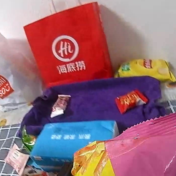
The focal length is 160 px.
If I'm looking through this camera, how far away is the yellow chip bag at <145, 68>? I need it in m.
0.466 m
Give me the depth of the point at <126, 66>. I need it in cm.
48.9 cm
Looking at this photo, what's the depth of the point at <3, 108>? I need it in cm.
57.8 cm
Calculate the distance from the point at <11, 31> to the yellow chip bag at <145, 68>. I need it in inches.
20.8 in
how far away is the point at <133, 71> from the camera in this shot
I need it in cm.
46.5 cm
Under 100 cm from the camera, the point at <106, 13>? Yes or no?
yes
